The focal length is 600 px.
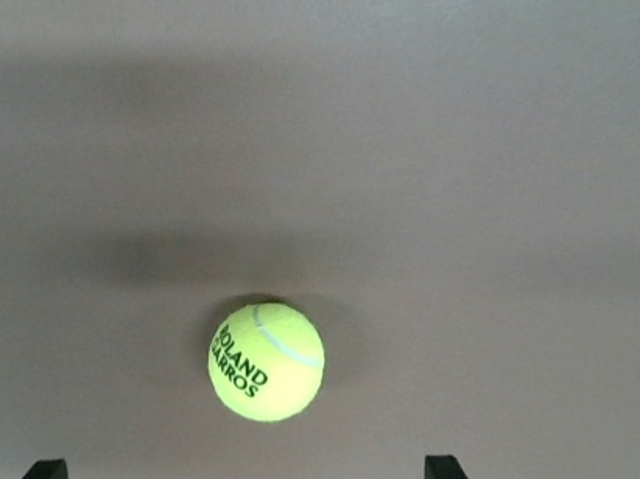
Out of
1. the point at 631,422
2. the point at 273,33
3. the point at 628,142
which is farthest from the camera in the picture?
the point at 631,422

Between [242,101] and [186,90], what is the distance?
0.031 metres

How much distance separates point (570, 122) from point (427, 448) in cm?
23.1

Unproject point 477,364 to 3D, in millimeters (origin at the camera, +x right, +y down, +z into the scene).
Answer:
(101, 81, 393)

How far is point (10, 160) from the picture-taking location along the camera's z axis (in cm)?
33.0

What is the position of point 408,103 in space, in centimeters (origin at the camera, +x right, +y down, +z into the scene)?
(4.8, -7.4, 33.2)

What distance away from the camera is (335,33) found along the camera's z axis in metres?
0.317

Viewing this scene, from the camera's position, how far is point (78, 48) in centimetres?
31.2

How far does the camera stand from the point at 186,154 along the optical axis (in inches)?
13.20

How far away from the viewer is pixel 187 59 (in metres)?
0.317

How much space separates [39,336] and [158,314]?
0.256 ft

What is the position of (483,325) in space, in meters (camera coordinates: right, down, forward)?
(0.102, 0.054, 0.383)

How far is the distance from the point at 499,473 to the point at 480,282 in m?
0.150

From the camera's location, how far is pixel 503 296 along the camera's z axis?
376 mm

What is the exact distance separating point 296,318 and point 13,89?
0.200 meters

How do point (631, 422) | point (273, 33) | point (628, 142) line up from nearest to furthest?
point (273, 33) < point (628, 142) < point (631, 422)

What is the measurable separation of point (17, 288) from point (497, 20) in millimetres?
314

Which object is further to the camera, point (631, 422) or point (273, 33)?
point (631, 422)

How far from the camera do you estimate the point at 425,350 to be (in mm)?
387

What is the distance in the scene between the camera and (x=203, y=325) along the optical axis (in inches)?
14.71

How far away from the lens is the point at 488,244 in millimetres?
364

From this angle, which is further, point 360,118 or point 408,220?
point 408,220

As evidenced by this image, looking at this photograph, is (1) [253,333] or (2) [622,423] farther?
(2) [622,423]
